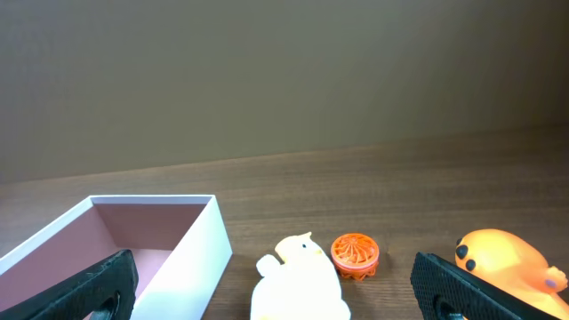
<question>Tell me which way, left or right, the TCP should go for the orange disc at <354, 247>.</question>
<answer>Right.</answer>
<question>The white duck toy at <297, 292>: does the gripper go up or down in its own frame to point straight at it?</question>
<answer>Down.</answer>
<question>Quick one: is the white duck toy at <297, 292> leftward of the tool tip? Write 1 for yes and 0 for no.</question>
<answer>0</answer>
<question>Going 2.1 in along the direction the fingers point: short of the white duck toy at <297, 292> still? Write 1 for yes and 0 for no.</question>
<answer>1</answer>
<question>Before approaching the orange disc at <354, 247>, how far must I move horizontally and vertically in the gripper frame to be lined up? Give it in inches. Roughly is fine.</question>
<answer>Right 3 in, down 6 in.</answer>
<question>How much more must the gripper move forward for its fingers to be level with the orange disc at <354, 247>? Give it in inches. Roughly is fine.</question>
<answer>7 in.</answer>
